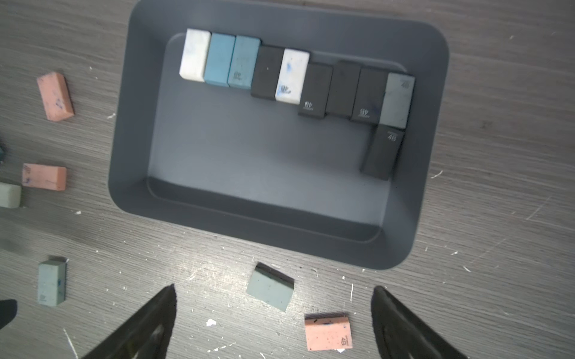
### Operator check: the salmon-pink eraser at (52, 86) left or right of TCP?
Hmm, left.

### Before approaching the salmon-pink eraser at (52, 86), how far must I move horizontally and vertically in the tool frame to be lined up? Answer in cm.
Move 25.5 cm to the left and 7.6 cm up.

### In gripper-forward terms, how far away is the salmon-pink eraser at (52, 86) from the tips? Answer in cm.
Around 18.1 cm forward.

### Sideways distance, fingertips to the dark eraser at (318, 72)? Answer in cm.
That's 3.6 cm to the right.

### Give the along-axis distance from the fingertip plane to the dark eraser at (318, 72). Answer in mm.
149 mm in the pointing direction.

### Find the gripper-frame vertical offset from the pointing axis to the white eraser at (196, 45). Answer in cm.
For the arm to point straight at the white eraser at (196, 45), its up/down shift in the tool frame is 11.0 cm up.

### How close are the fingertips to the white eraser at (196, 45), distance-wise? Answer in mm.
220 mm.

